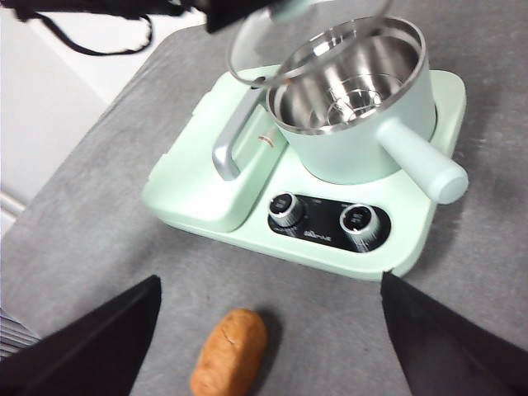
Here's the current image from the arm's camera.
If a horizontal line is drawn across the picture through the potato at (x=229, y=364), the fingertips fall above it.
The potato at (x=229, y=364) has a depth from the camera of 34cm.
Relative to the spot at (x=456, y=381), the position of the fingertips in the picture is higher.
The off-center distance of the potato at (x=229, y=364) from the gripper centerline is 4cm to the left.
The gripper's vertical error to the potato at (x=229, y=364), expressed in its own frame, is 19cm down.
